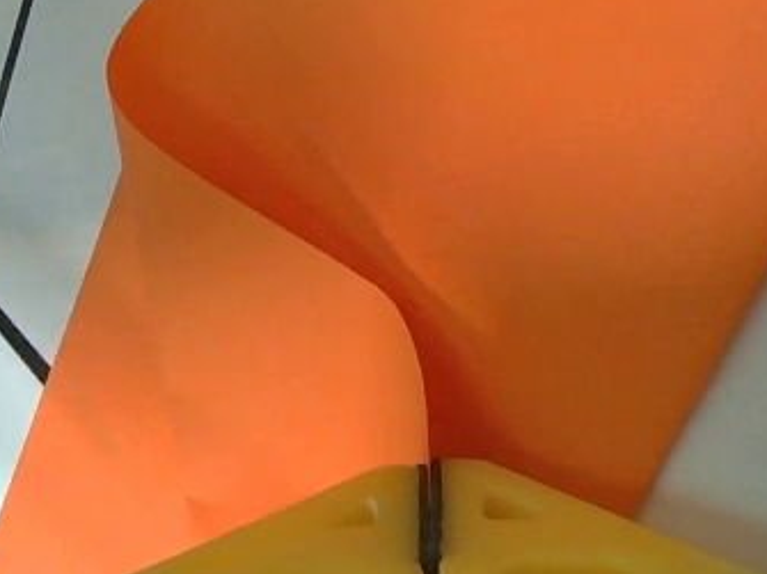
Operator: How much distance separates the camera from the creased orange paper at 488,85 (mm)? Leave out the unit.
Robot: 97
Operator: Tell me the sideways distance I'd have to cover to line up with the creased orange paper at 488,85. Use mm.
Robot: right 6
